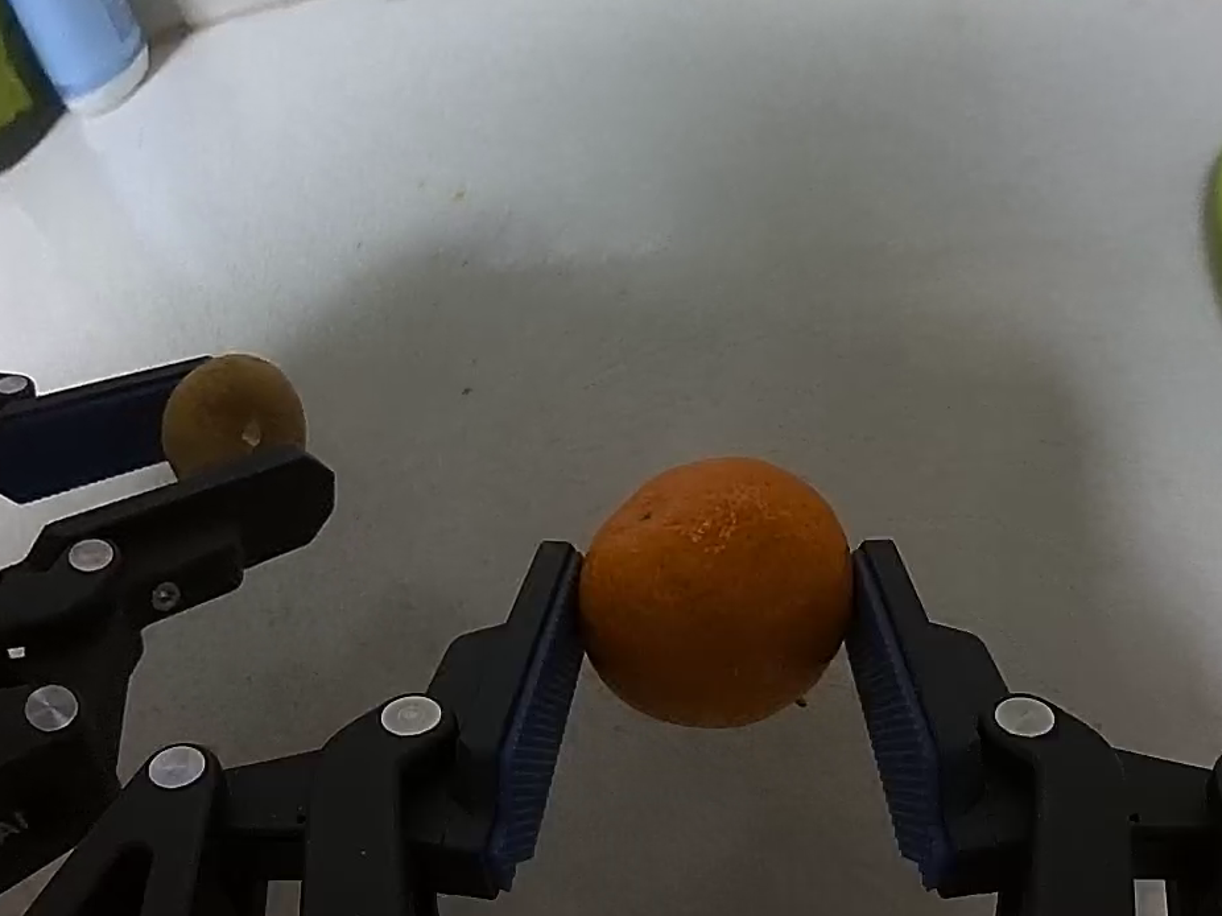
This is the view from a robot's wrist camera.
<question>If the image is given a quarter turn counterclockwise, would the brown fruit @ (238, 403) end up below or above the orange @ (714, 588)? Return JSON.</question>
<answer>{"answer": "below"}</answer>
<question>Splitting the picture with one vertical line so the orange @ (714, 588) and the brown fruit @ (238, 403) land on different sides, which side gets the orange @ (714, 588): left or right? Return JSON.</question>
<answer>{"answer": "right"}</answer>
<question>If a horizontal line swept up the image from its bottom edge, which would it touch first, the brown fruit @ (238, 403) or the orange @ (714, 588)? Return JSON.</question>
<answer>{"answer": "the orange"}</answer>
